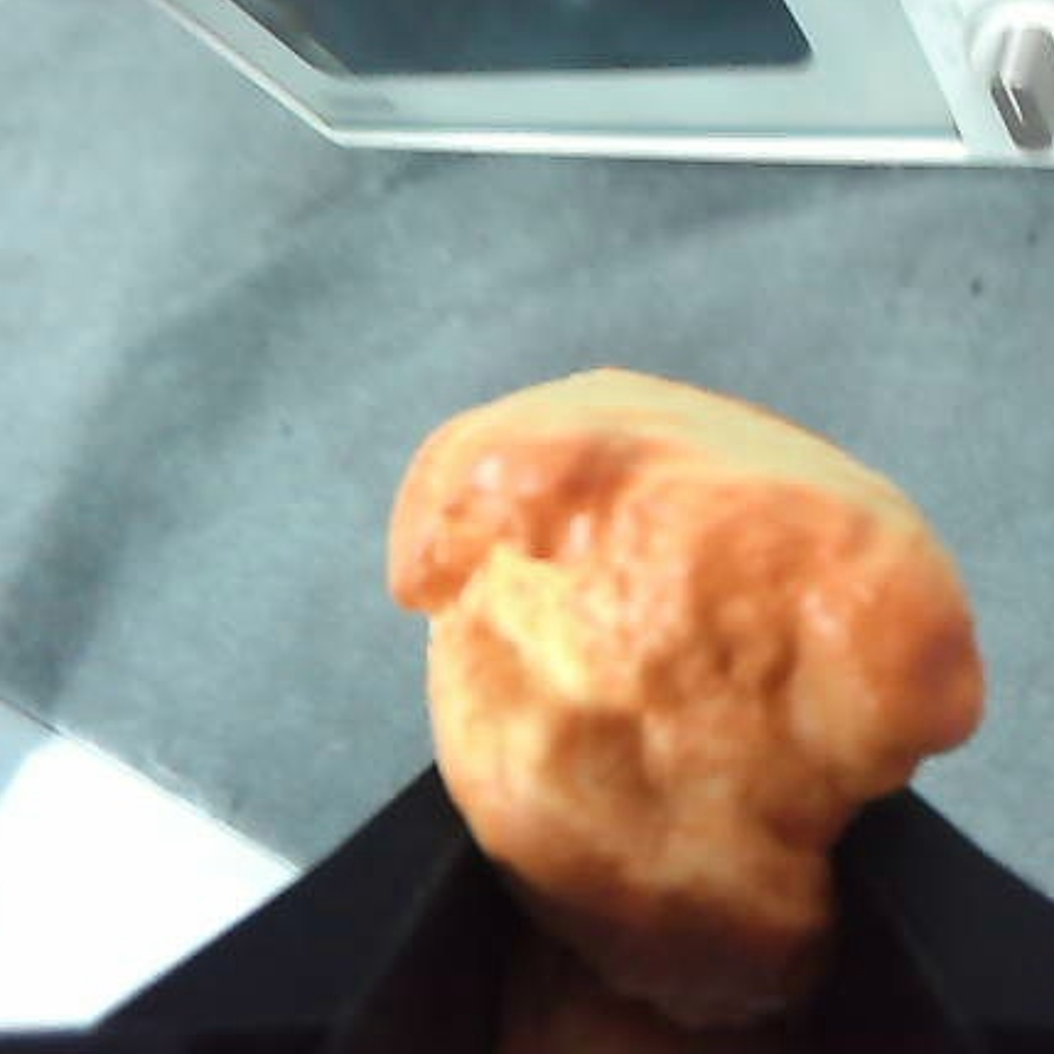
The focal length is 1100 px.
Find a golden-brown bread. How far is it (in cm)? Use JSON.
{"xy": [679, 671], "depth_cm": 7.8}
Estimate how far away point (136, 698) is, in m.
0.484
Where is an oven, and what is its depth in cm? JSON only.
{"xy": [583, 1], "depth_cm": 33.7}
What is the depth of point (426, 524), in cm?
8.7
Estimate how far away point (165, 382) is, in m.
0.554
